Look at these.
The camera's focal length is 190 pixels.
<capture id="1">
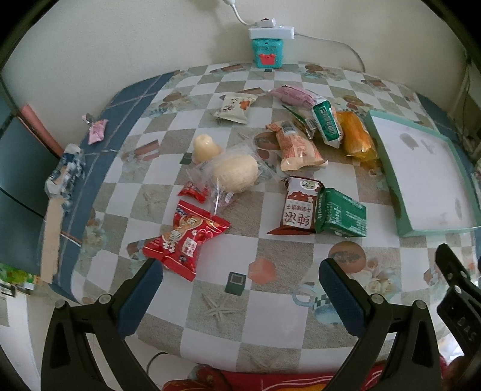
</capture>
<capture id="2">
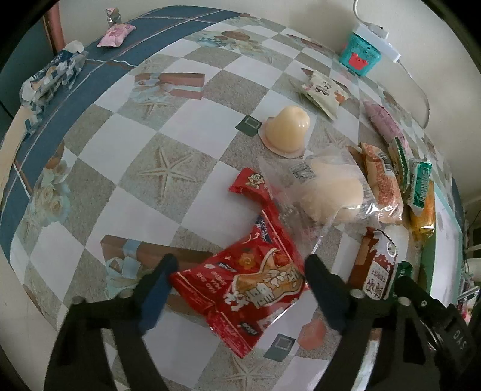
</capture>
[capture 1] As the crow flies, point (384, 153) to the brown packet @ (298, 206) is 7.0 in.
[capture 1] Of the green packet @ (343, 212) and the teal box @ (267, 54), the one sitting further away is the teal box.
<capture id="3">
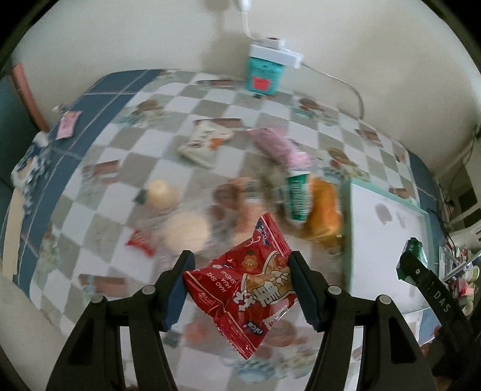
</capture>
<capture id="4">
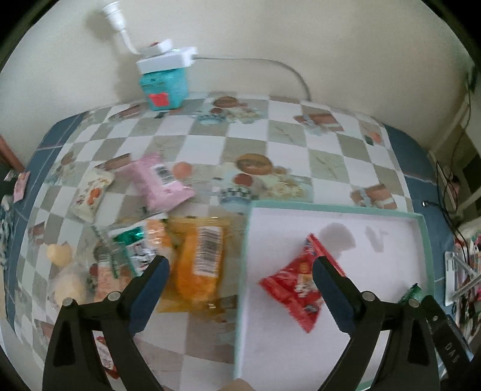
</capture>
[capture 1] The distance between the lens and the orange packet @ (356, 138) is 8.2 in.
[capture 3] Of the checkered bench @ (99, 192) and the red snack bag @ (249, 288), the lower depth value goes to the red snack bag.
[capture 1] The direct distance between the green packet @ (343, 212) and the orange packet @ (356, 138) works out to 4.8 in.
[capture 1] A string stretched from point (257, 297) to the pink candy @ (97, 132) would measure 20.4 in.
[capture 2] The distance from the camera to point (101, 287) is 4.1 in.
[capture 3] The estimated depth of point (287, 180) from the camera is 8.5 in.
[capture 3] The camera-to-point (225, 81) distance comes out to 15.8 in.
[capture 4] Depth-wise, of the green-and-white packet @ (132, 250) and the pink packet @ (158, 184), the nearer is the green-and-white packet.
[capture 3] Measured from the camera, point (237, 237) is 8.5 in away.
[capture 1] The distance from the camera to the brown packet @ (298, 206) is 7.7 in.
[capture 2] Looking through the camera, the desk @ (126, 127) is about 5.7 in away.
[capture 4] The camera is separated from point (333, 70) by 10.5 in.
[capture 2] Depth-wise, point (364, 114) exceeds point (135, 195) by 3.6 in.
